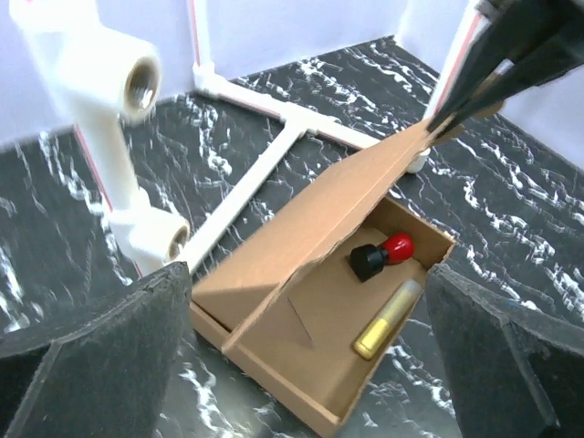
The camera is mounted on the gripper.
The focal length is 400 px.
Prompt: Measure the gap from the fingertips to the white pipe near x=200, y=245.
Response: I'd put it at 13 in.

Prompt: Would moving the gripper 1.9 in in its pointing direction leave it still before the box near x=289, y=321? Yes or no?
Response: Yes.

Prompt: Tell me whether the box is left or right of the end effector.
Response: Left, judging by the image.

